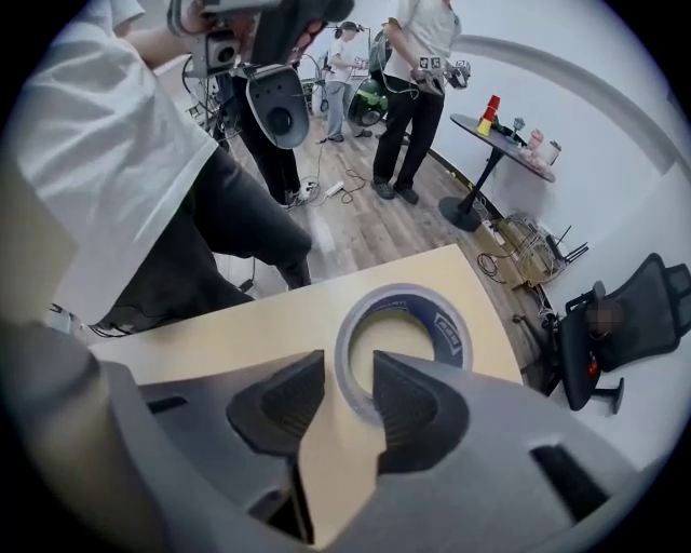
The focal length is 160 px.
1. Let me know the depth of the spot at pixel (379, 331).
13.7cm or so.
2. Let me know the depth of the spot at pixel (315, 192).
136.9cm or so.
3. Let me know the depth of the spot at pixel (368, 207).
127.2cm or so.
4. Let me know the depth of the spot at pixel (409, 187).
128.3cm or so.
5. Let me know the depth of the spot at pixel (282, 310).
16.1cm or so.
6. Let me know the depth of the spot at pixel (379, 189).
129.8cm or so.
